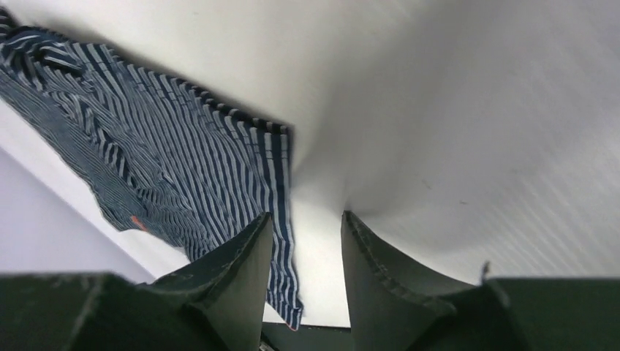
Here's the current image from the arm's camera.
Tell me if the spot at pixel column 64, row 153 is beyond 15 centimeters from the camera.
Yes
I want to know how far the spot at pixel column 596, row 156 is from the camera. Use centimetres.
8.2
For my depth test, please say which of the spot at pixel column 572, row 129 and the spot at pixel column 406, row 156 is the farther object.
spot at pixel column 406, row 156
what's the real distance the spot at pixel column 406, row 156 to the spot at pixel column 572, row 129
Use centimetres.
4.7
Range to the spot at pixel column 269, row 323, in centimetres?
40.7
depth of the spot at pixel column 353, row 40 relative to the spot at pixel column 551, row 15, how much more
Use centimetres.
2.7
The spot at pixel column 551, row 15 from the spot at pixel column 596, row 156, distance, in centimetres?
4.0
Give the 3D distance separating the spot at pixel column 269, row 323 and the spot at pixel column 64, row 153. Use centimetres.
31.7
